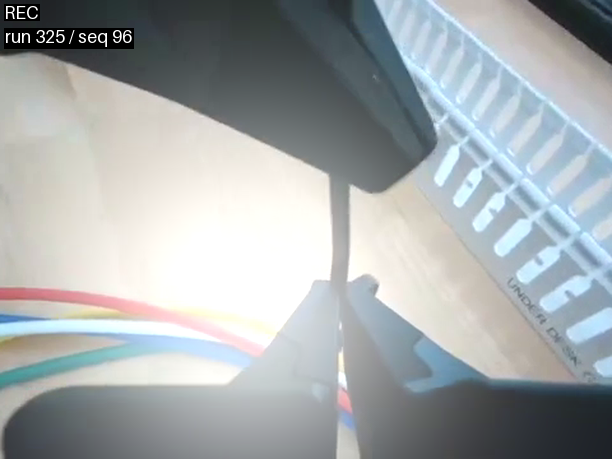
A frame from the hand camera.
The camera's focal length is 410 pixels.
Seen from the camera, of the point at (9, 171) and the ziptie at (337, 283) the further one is the point at (9, 171).
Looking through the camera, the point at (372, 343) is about 72 millimetres away.
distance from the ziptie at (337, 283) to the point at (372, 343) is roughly 33 millimetres
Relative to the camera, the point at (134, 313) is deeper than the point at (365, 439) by 81 millimetres.
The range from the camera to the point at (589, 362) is 160 millimetres.
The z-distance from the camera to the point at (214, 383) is 153 millimetres.
